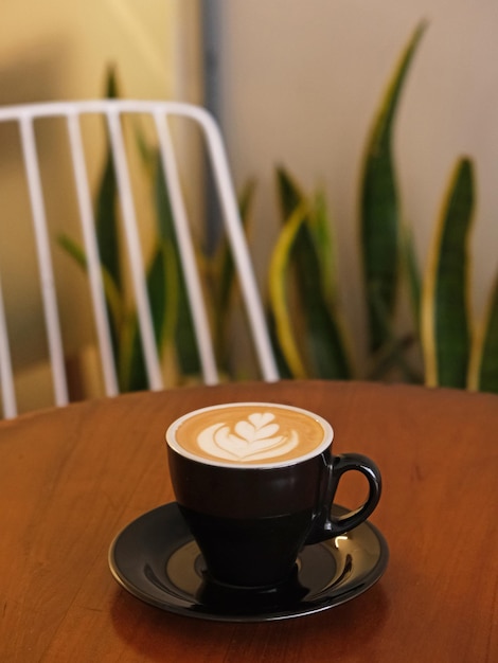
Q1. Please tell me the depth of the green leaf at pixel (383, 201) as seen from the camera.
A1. It's about 185.6 centimetres away.

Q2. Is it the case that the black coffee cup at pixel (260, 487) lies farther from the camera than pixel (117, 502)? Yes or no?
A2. no

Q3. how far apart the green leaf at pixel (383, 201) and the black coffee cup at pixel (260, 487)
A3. They're about 111.9 centimetres apart.

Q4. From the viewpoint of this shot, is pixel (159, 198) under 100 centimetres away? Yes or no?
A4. no

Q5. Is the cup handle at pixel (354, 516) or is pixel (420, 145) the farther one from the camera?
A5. Pixel (420, 145) is the farther one.

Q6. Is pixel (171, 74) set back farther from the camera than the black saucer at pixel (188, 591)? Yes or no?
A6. yes

